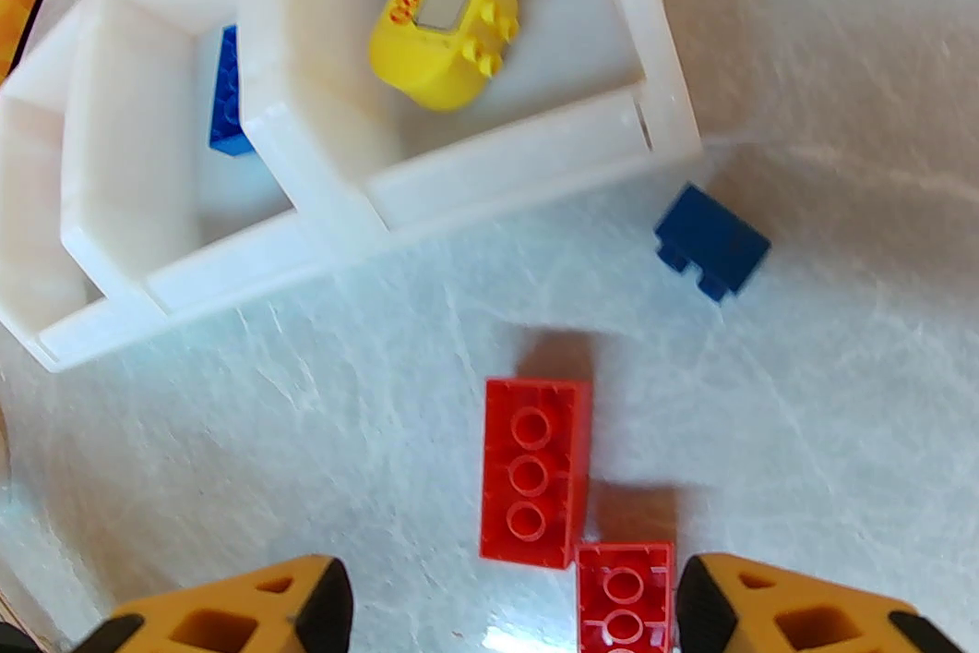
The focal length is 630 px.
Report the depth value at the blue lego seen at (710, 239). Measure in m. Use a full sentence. The blue lego seen at (710, 239) appears at a camera distance of 0.176 m.
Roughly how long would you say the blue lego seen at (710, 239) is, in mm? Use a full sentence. The longest visible dimension of the blue lego seen at (710, 239) is 32 mm.
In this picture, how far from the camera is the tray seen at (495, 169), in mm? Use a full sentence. Looking through the camera, the tray seen at (495, 169) is about 194 mm away.
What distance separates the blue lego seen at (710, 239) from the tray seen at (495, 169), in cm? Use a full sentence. Going straight from the blue lego seen at (710, 239) to the tray seen at (495, 169) covers 7.0 cm.
